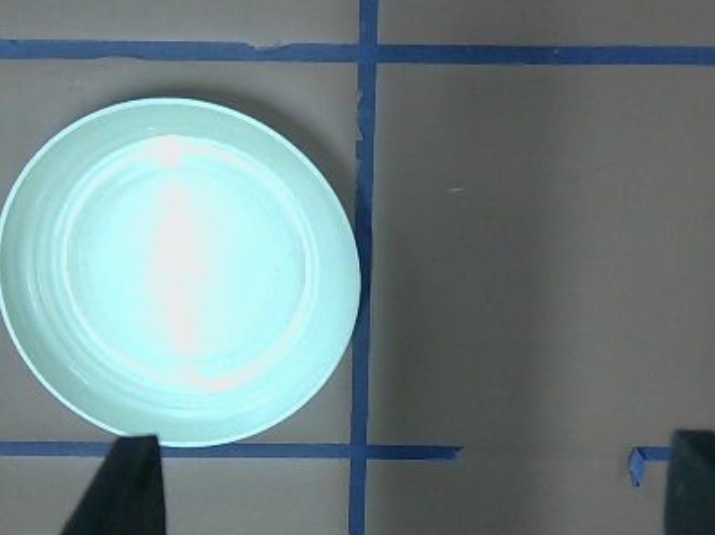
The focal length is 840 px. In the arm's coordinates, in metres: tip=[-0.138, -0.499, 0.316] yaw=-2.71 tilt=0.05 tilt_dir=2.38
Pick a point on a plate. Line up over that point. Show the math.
Plate: at (180, 282)
Going straight down, the gripper lands at: (374, 179)
Error right in the image ≈ -0.111 m
Error up in the image ≈ -0.056 m
Image right, in the arm's axes = (cos(yaw), sin(yaw)) = (cos(-2.71), sin(-2.71)) = (-0.908, -0.418)
Image up, in the arm's axes = (-sin(yaw), cos(yaw)) = (0.418, -0.908)
Move = error right · image right + error up · image up = -0.111 · (-0.908, -0.418) + (-0.056) · (0.418, -0.908) = (0.077, 0.097) m
Goal = tip + move = (-0.138, -0.499) + (0.077, 0.097) = (-0.061, -0.402) m
Distance to move = √(0.077² + 0.097²) = 0.124 m
Lined up before moving (within 0.02 m)? 0.124 ≥ 0.02, so no
